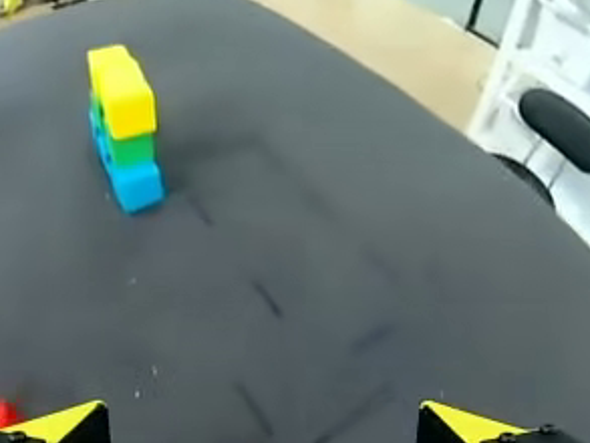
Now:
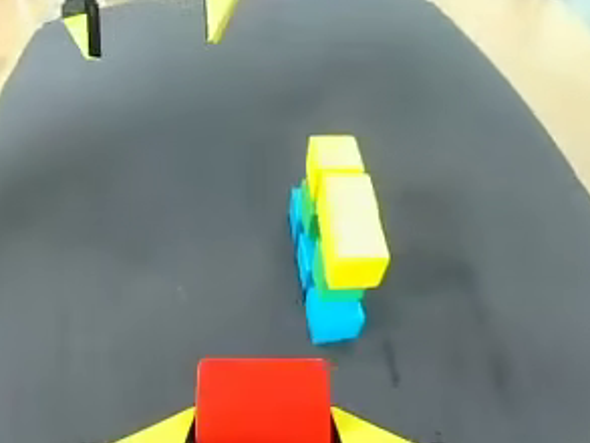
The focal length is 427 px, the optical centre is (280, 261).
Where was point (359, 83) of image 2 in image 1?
[149, 46]
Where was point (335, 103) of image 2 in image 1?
hidden
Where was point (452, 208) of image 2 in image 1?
[238, 103]
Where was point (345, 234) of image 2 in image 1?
[117, 90]
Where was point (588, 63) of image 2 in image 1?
[403, 26]
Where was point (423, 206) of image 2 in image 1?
[212, 107]
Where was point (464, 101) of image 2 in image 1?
[244, 37]
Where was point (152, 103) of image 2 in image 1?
out of view
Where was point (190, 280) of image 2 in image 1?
[17, 204]
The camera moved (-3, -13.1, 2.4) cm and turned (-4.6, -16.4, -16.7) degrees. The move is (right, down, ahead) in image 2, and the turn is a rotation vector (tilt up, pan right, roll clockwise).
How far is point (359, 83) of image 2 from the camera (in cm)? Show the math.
In image 1: (149, 46)
Lens distortion: too large to triangulate
Depth ≈ 45.0 cm
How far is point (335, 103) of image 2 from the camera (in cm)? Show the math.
In image 1: hidden, so can't triangulate
Depth ≈ 42.7 cm
